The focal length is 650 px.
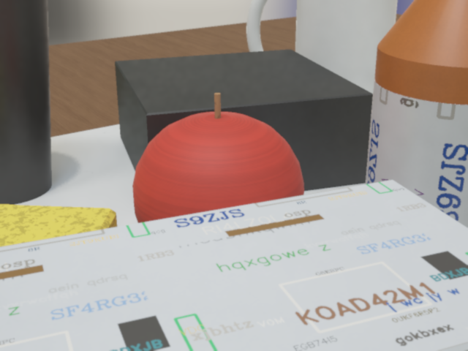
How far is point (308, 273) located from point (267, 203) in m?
0.04

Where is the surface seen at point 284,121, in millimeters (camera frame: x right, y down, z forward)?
(27, -28, 338)

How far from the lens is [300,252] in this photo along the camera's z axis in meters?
0.14

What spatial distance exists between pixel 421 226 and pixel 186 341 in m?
0.07

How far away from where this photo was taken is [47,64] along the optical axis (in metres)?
0.34

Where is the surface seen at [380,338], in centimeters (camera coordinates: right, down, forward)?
(2.6, 2.9, 11.7)

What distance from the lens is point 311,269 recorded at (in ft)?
0.46

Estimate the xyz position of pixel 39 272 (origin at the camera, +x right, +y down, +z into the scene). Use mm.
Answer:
(-41, 21, 138)

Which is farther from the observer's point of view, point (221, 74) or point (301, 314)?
point (221, 74)

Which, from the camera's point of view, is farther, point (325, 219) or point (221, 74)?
point (221, 74)

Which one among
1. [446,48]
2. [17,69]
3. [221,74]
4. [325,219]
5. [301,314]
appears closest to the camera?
[301,314]

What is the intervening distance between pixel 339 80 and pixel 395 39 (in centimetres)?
12.6

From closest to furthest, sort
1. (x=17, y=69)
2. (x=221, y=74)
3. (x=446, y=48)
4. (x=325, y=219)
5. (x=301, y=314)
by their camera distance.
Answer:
1. (x=301, y=314)
2. (x=325, y=219)
3. (x=446, y=48)
4. (x=17, y=69)
5. (x=221, y=74)

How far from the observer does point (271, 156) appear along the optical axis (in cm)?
25.2

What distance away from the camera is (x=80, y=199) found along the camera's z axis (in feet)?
1.15

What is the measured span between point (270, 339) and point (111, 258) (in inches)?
1.75

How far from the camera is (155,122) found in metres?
0.32

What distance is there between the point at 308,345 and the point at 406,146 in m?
0.15

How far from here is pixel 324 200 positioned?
0.17 meters

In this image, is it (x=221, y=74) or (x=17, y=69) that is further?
(x=221, y=74)

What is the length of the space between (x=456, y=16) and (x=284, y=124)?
0.12 m

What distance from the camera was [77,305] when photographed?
12.6cm

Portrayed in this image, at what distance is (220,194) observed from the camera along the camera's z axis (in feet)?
0.79
